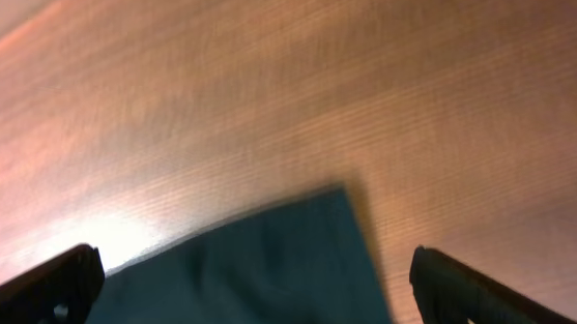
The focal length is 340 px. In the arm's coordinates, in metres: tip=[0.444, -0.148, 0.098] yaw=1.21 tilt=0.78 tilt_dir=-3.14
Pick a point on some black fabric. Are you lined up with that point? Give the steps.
Black fabric: pixel (275, 270)
Spot straight below the gripper: (320, 250)
Error right in the image ≈ -0.027 m
Error up in the image ≈ -0.012 m
Image right, in the arm's axes = (cos(yaw), sin(yaw)) = (cos(1.21), sin(1.21)) = (0.353, 0.936)
Image up, in the arm's axes = (-sin(yaw), cos(yaw)) = (-0.936, 0.353)
Move = error right * image right + error up * image up = -0.027 * (0.353, 0.936) + (-0.012) * (-0.936, 0.353) = (0.002, -0.030) m
New position = tip + move = (0.444, -0.148) + (0.002, -0.030) = (0.446, -0.178) m
Distance to move = sqrt(0.002^2 + (-0.030)^2) = 0.030 m
Lined up (within 0.02 m)? 0.030 >= 0.02, so no
